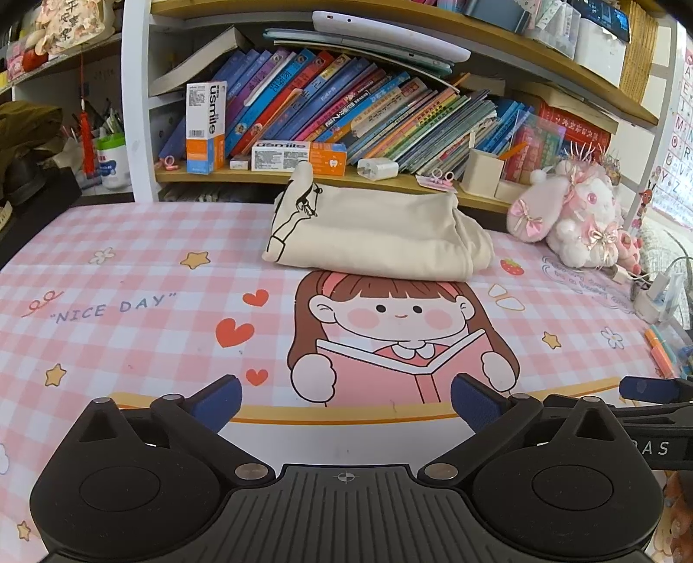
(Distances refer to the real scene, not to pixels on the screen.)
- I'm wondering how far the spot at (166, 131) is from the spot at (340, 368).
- That's roughly 559 millimetres.
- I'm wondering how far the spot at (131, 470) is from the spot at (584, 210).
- That's roughly 570 millimetres.
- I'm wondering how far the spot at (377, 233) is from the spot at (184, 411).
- That's roughly 281 millimetres.
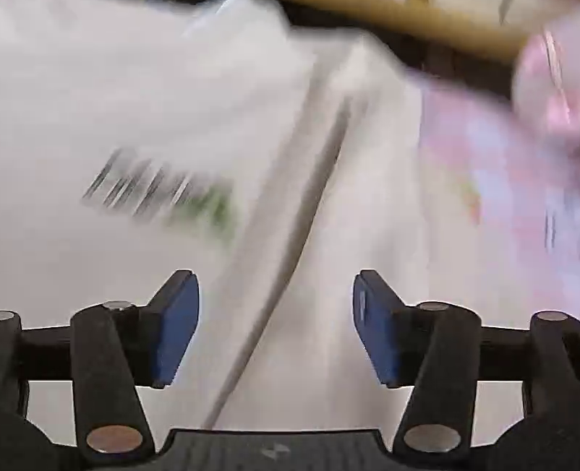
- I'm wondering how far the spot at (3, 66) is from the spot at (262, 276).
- That's roughly 214 millimetres.
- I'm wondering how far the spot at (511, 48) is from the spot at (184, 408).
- That's roughly 318 millimetres.
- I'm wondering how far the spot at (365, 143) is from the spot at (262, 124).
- That's roughly 60 millimetres.
